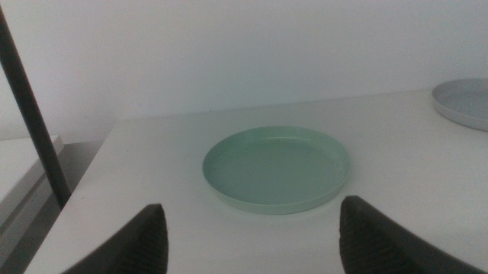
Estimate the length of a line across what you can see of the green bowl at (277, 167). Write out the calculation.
Real size ≈ 18.6 cm
Edge pixels: (203, 170), (348, 170)
Size in pixels = 348 − 203 = 145 px
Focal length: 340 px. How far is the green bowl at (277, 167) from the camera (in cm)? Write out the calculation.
Depth = focal length × real size / size in pixels = 340 × 18.6 / 145 = 43.6 cm
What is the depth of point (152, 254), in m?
0.102
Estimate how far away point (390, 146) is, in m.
0.492
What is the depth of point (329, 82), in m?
0.648
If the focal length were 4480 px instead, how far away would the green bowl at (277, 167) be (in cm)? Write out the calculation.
Depth = focal length × real size / size in pixels = 4480 × 18.6 / 145 = 574.7 cm
